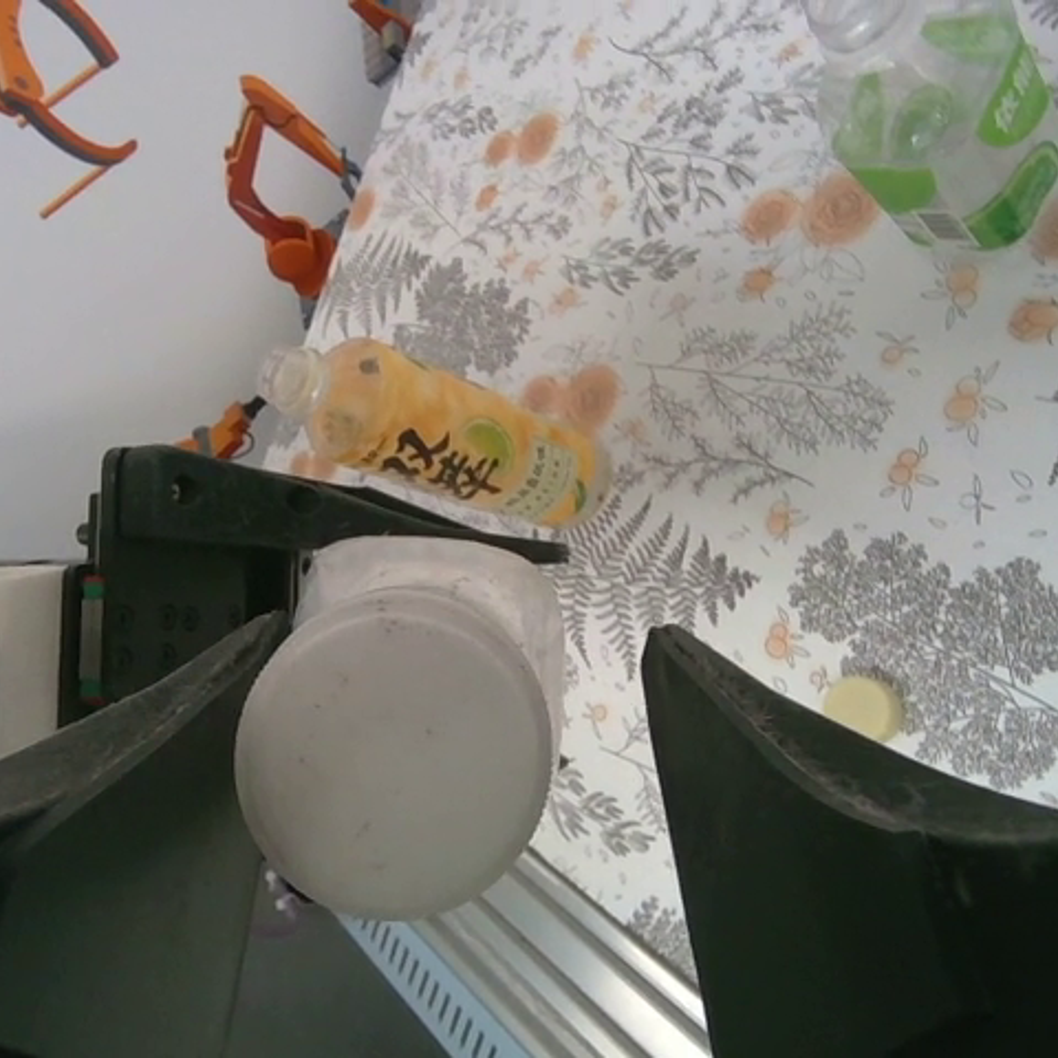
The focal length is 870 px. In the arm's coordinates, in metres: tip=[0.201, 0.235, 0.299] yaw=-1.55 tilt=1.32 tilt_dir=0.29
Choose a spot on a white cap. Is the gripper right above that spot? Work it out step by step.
White cap: at (400, 761)
Spot straight below the gripper: (997, 742)
Offset right in the picture ~ 0.025 m (measured in the arm's xy plane; from this camera angle, the point appears left of the landing spot)
Offset up in the picture ~ -0.024 m
Picture right, in the arm's axes = (cos(yaw), sin(yaw)) = (cos(-1.55), sin(-1.55)) = (0.021, -1.000)
Picture up, in the arm's axes = (-sin(yaw), cos(yaw)) = (1.000, 0.021)
Move = offset right * picture right + offset up * picture up = 0.025 * (0.021, -1.000) + (-0.024) * (1.000, 0.021) = (-0.023, -0.026) m
Target = tip + move = (0.201, 0.235) + (-0.023, -0.026) = (0.178, 0.209) m
Length of the move = sqrt((-0.023)**2 + (-0.026)**2) = 0.035 m
Lined up (within 0.02 m)? 0.035 >= 0.02, so no
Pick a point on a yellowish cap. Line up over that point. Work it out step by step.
Yellowish cap: at (862, 708)
Spot straight below the gripper: (997, 742)
Offset right in the picture ~ -0.048 m
Offset up in the picture ~ 0.017 m
Picture right, in the arm's axes = (cos(yaw), sin(yaw)) = (cos(-1.55), sin(-1.55)) = (0.021, -1.000)
Picture up, in the arm's axes = (-sin(yaw), cos(yaw)) = (1.000, 0.021)
Move = offset right * picture right + offset up * picture up = -0.048 * (0.021, -1.000) + 0.017 * (1.000, 0.021) = (0.016, 0.048) m
Target = tip + move = (0.201, 0.235) + (0.016, 0.048) = (0.217, 0.283) m
Length of the move = sqrt(0.016**2 + 0.048**2) = 0.051 m
Lined up before moving (within 0.02 m)? 0.051 >= 0.02, so no
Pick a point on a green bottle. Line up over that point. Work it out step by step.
Green bottle: at (933, 111)
Spot straight below the gripper: (997, 742)
Offset right in the picture ~ 0.049 m (measured in the arm's xy plane; from this camera angle, the point appears left of the landing spot)
Offset up in the picture ~ 0.198 m
Picture right, in the arm's axes = (cos(yaw), sin(yaw)) = (cos(-1.55), sin(-1.55)) = (0.021, -1.000)
Picture up, in the arm's axes = (-sin(yaw), cos(yaw)) = (1.000, 0.021)
Move = offset right * picture right + offset up * picture up = 0.049 * (0.021, -1.000) + 0.198 * (1.000, 0.021) = (0.199, -0.045) m
Target = tip + move = (0.201, 0.235) + (0.199, -0.045) = (0.400, 0.190) m
Length of the move = sqrt(0.199**2 + (-0.045)**2) = 0.204 m
Lined up before moving (within 0.02 m)? 0.204 >= 0.02, so no
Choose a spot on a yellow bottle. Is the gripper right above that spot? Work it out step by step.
Yellow bottle: at (439, 452)
Spot straight below the gripper: (997, 742)
Offset right in the picture ~ -0.183 m
Offset up in the picture ~ 0.140 m
Picture right, in the arm's axes = (cos(yaw), sin(yaw)) = (cos(-1.55), sin(-1.55)) = (0.021, -1.000)
Picture up, in the arm's axes = (-sin(yaw), cos(yaw)) = (1.000, 0.021)
Move = offset right * picture right + offset up * picture up = -0.183 * (0.021, -1.000) + 0.140 * (1.000, 0.021) = (0.136, 0.186) m
Target = tip + move = (0.201, 0.235) + (0.136, 0.186) = (0.337, 0.421) m
Length of the move = sqrt(0.136**2 + 0.186**2) = 0.230 m
Lined up (within 0.02 m)? 0.230 >= 0.02, so no
